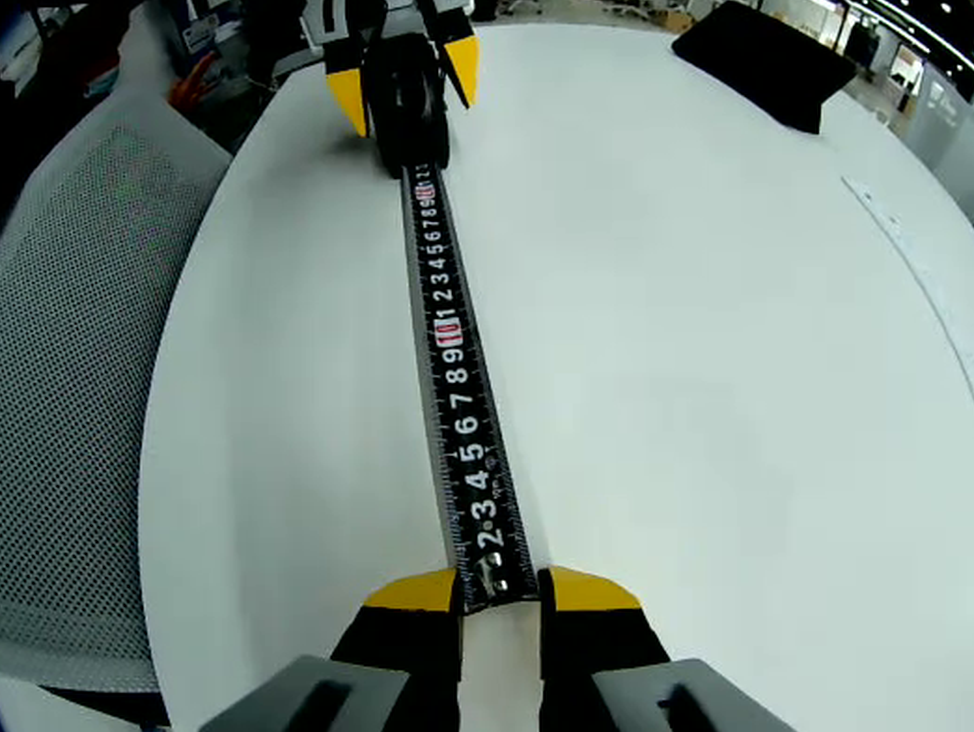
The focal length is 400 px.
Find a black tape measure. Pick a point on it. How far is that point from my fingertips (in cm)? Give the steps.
Where the fingertips would meet: pixel (514, 554), depth ≈ 12.5 cm
Black tape measure: pixel (474, 488), depth ≈ 12.8 cm
Ahead = object depth - fingertip depth = 12.8 - 12.5 = 0.3 cm
Right of the fingertips ≈ -1.3 cm
Down from the fingertips ≈ -2.4 cm
Total distance = √(ahead² + right² + down²) = √(0.3² + (-1.3)² + (-2.4)²) = 2.7 cm
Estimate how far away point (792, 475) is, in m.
0.134
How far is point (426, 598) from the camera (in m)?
0.083
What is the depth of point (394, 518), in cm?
13.4
